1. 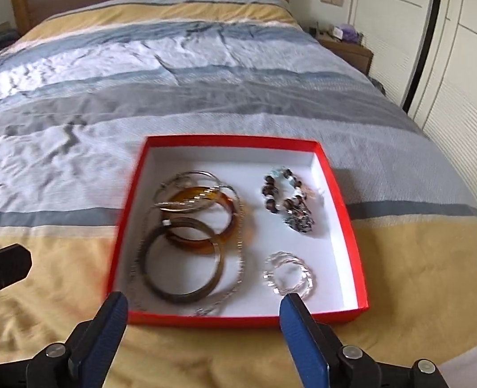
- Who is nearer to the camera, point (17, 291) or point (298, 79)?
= point (17, 291)
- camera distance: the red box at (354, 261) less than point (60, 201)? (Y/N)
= Y
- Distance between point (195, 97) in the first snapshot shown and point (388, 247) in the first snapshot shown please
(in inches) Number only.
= 14.7
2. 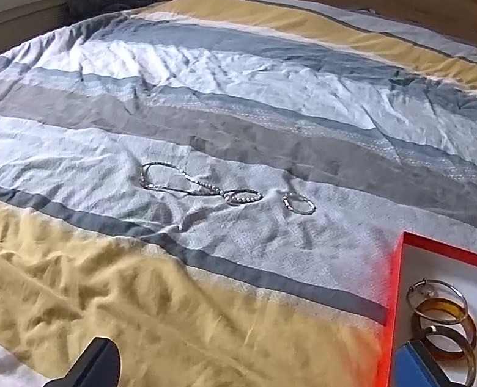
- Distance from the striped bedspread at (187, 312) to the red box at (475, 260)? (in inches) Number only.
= 12.6
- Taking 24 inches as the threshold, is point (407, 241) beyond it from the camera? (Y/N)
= N
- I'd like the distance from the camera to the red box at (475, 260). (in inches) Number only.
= 14.3
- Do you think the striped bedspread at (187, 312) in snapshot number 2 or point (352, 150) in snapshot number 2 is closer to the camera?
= striped bedspread at (187, 312) in snapshot number 2
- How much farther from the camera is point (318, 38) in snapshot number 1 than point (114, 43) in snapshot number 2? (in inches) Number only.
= 12.0
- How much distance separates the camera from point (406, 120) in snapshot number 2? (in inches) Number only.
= 30.3
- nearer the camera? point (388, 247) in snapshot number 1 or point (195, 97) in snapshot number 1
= point (388, 247) in snapshot number 1
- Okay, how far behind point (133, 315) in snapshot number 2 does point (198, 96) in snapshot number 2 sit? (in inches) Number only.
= 17.1
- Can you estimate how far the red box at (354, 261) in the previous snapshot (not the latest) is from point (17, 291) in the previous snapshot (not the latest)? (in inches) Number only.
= 12.5
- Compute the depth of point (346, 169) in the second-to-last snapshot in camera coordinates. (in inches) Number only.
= 13.5
